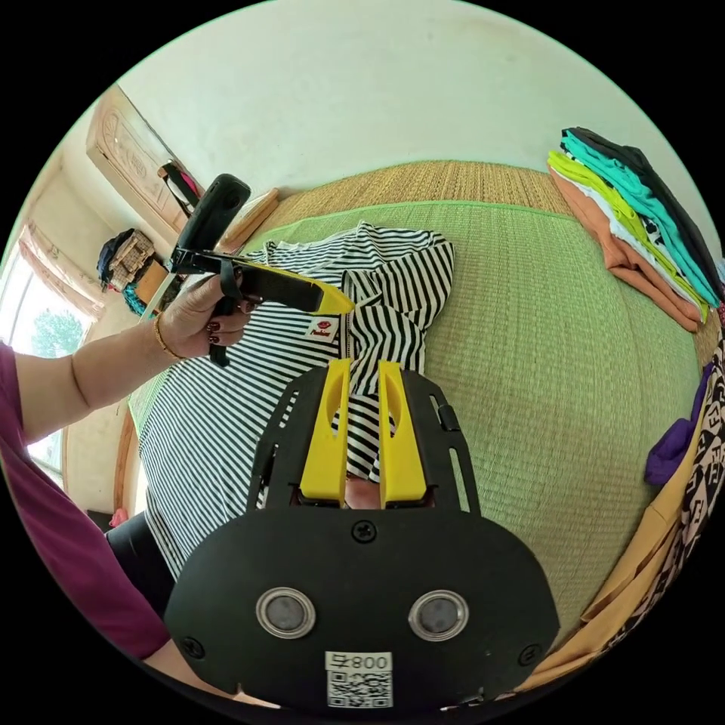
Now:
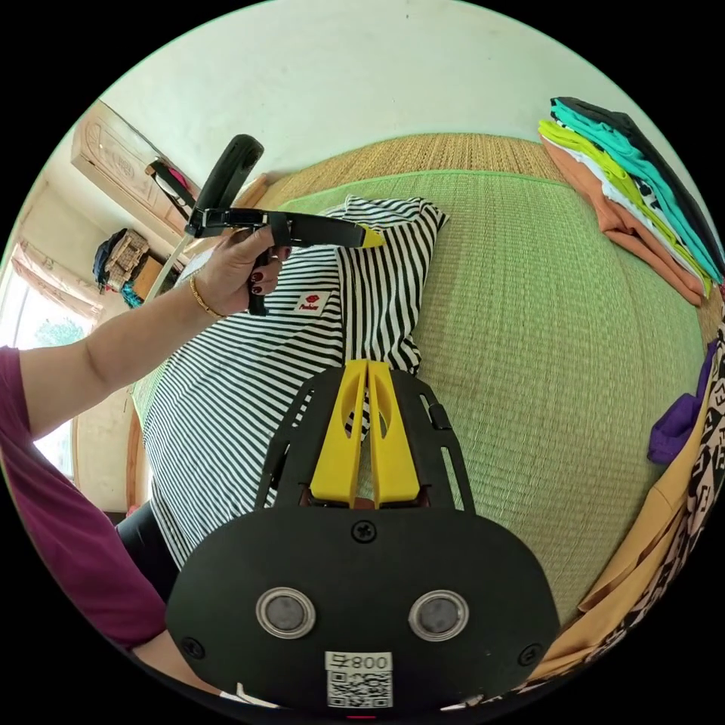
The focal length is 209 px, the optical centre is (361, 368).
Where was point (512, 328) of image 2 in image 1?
[525, 365]
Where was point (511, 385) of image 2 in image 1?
[524, 419]
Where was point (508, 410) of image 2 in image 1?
[521, 442]
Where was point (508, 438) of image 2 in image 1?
[520, 468]
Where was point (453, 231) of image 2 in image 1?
[468, 265]
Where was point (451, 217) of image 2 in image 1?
[466, 250]
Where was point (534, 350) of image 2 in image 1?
[544, 386]
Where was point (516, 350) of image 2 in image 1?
[529, 386]
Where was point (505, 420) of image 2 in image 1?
[518, 451]
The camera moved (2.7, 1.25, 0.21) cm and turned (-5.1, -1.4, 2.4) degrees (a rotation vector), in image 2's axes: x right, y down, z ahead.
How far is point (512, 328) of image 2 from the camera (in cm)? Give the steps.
Match in image 1: (525, 365)
Lens distortion: too large to triangulate
Depth by eye: about 17.3 cm
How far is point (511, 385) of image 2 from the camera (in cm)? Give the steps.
Match in image 1: (524, 419)
Lens distortion: too large to triangulate
Depth by eye: about 15.9 cm
